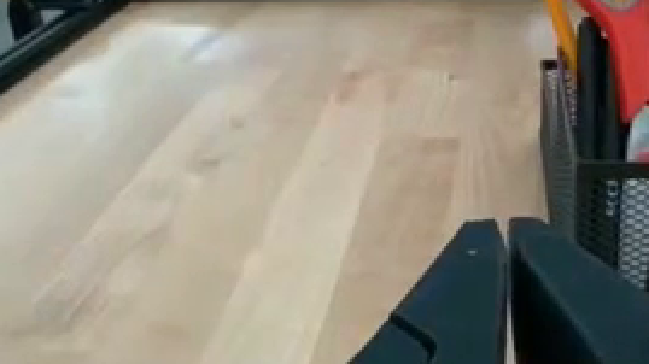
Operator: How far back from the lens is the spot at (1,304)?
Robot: 390 millimeters
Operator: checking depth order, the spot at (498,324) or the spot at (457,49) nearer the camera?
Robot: The spot at (498,324)
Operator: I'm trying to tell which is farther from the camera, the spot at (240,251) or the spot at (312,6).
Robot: The spot at (312,6)
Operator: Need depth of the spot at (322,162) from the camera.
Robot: 470 millimeters
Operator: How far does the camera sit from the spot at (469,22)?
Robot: 650 millimeters
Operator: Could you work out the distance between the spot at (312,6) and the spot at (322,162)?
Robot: 304 millimeters
